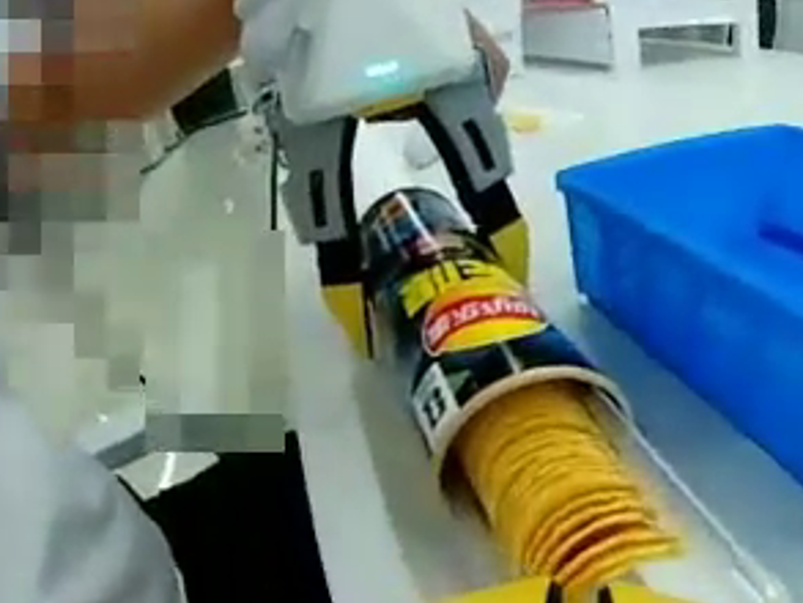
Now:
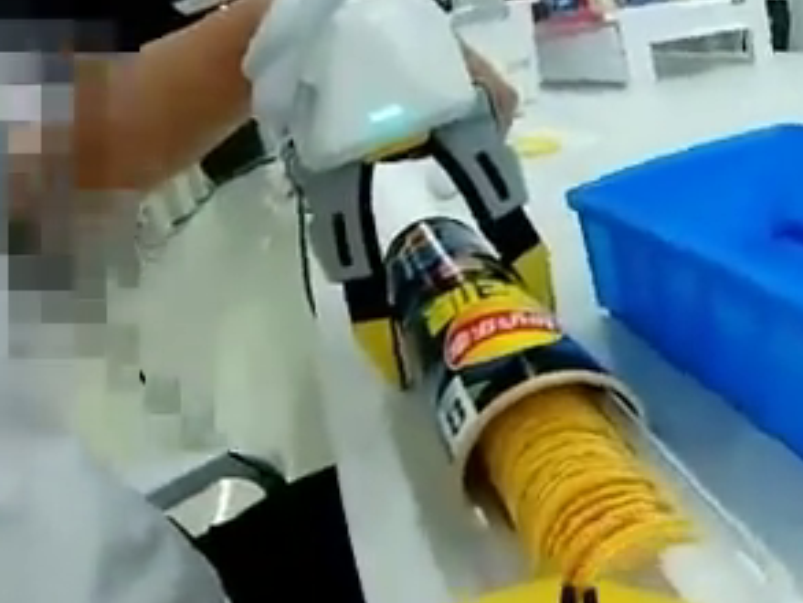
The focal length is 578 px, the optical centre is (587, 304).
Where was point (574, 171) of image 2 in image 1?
[559, 151]
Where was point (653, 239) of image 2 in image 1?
[645, 232]
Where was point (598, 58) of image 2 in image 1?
[585, 39]
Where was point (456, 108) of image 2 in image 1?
[454, 70]
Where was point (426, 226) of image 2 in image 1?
[403, 196]
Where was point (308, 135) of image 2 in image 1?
[298, 84]
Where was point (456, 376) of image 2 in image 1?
[434, 363]
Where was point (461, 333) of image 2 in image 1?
[441, 316]
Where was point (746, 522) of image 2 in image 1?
[727, 528]
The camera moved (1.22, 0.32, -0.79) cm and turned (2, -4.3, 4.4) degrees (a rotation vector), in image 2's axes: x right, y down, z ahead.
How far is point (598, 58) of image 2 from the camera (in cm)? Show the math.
Same point in image 1: (585, 39)
Lens distortion: too large to triangulate
Depth ≈ 116.2 cm
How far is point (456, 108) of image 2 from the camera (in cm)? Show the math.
Same point in image 1: (454, 70)
Lens distortion: too large to triangulate
Depth ≈ 20.2 cm
